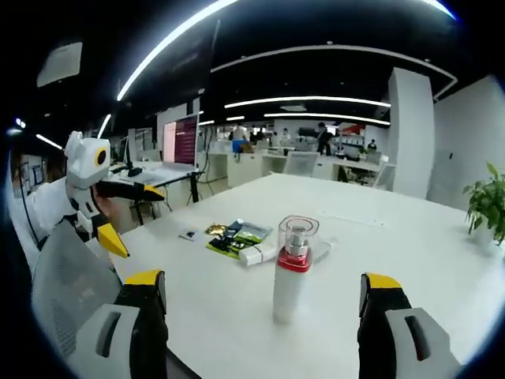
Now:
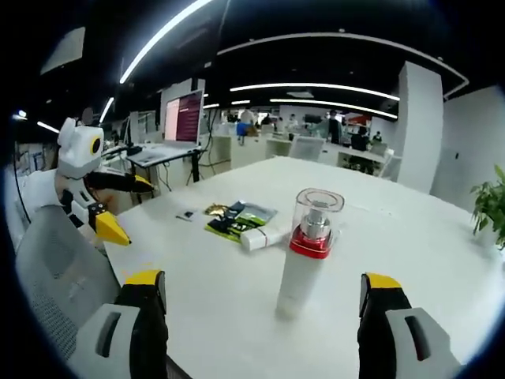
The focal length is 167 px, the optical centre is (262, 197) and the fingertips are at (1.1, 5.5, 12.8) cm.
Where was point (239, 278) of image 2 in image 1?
[239, 290]
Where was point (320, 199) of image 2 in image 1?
[299, 225]
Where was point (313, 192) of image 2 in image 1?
[294, 219]
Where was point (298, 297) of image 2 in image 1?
[289, 305]
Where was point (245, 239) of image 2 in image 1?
[243, 256]
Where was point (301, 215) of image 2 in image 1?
[285, 239]
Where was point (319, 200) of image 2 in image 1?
[298, 226]
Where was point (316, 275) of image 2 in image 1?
[301, 286]
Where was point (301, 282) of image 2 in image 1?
[289, 292]
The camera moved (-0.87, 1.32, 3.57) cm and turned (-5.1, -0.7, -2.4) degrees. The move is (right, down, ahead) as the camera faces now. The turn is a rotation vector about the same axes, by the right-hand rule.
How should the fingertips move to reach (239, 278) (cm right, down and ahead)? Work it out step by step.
Same point in image 1: (239, 290)
Lens distortion: too large to triangulate
Depth ~ 24.5 cm
Right of the camera ~ -3.6 cm
Down from the camera ~ 12.9 cm
From the fingertips = (right, down, depth) - fingertips = (-3.6, 12.9, 24.5) - (1.1, 5.5, 12.8) = (-4.7, 7.4, 11.7) cm
Between the fingers? no
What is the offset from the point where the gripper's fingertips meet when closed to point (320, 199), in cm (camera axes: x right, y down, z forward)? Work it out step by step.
Same point in image 1: (299, 225)
Lens distortion: too large to triangulate
Depth ~ 13.4 cm
Right of the camera ~ 4.9 cm
Down from the camera ~ 0.2 cm
From the fingertips = (right, down, depth) - fingertips = (4.9, 0.2, 13.4) - (1.1, 5.5, 12.8) = (3.8, -5.3, 0.6) cm
Between the fingers? no
